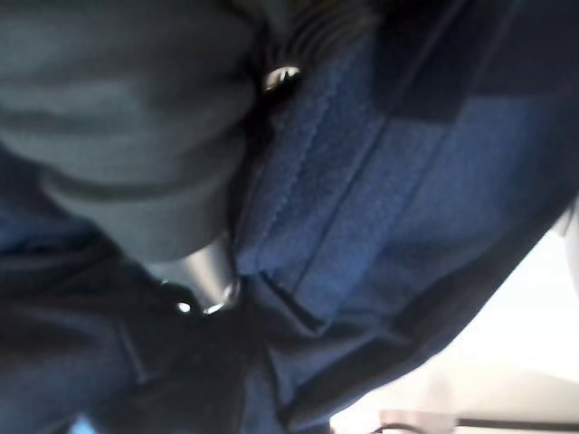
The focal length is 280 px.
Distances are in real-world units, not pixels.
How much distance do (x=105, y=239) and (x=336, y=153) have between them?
0.079 meters

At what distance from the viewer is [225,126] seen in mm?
65

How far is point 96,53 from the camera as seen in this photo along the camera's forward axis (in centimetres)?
4.6

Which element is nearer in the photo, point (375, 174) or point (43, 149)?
point (43, 149)

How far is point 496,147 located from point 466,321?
0.208 feet

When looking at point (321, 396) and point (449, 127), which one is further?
point (321, 396)

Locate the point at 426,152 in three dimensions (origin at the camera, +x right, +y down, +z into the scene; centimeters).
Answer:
(4.0, -2.1, 7.6)

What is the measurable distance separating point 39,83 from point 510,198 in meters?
0.120

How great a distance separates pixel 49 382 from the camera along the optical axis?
8.1 centimetres

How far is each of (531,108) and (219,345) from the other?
4.75 inches

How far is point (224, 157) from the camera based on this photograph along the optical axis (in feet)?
0.230

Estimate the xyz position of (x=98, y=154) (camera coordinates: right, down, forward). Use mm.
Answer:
(-37, -16, 59)

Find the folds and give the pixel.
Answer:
(406,182)

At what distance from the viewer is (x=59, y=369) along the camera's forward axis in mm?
82

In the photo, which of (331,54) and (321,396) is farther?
(321,396)

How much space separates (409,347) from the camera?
0.098m

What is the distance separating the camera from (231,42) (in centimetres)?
5.7

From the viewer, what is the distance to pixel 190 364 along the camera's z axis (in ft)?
0.332
